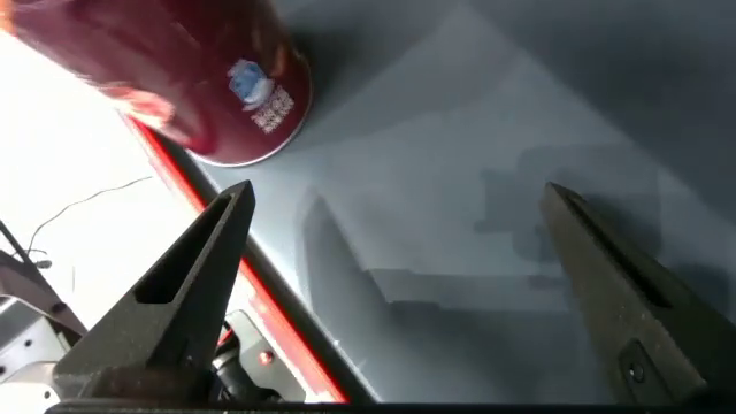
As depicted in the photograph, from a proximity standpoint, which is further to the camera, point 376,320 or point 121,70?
point 376,320

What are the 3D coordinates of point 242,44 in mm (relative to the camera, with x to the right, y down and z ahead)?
(-37, -49, 112)

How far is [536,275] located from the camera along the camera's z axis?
0.14 metres

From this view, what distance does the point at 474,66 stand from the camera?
15.5cm

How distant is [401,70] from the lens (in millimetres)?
159

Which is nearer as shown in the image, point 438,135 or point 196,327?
point 196,327

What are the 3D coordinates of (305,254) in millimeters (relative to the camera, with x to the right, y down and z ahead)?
(-24, 17, 148)

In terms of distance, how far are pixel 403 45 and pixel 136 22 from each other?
0.11 meters

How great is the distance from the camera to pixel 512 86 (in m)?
0.15

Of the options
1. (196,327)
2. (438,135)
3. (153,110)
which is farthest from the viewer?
(438,135)

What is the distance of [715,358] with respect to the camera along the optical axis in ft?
0.21

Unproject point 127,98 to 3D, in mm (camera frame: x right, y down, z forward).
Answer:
(-68, -32, 108)

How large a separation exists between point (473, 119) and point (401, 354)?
0.09m

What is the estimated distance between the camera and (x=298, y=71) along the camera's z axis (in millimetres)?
147

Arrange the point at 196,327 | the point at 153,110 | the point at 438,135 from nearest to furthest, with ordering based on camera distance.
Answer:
the point at 196,327 < the point at 153,110 < the point at 438,135

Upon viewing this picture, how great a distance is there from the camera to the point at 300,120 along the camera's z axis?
0.16 m

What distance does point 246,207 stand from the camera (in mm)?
120

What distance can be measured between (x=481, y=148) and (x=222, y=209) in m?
0.10

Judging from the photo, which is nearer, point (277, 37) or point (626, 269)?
point (626, 269)

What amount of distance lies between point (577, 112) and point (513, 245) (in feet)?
0.19

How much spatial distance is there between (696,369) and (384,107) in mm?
125

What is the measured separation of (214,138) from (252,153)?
0.062ft

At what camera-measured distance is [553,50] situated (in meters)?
0.15
